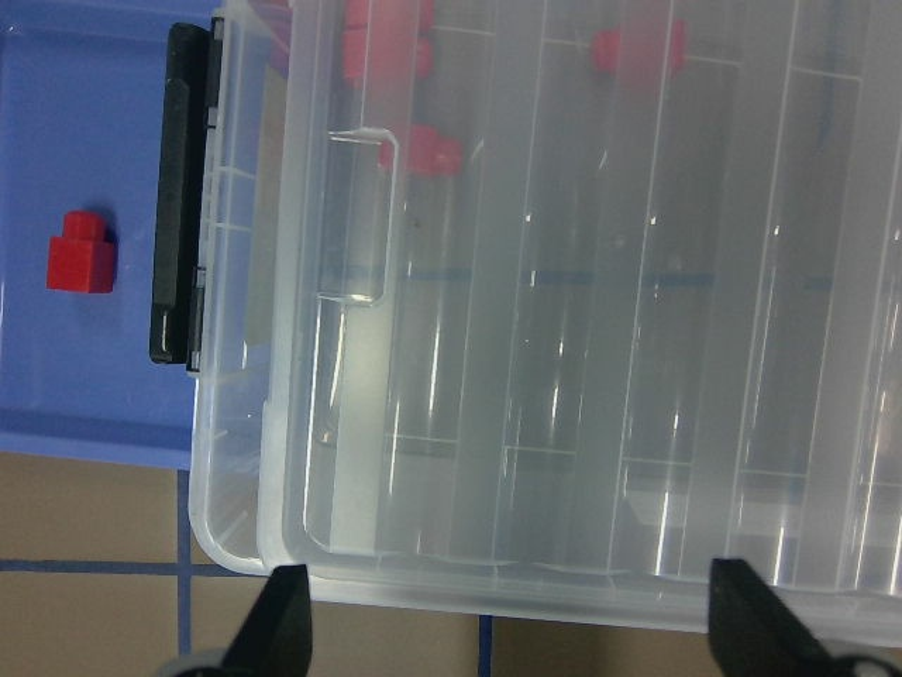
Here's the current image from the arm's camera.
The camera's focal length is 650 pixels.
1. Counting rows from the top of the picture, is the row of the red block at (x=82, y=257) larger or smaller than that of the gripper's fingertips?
Smaller.
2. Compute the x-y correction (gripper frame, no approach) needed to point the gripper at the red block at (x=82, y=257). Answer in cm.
27.5cm to the left, 8.2cm up.
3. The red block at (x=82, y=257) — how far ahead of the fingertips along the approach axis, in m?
About 0.305m.
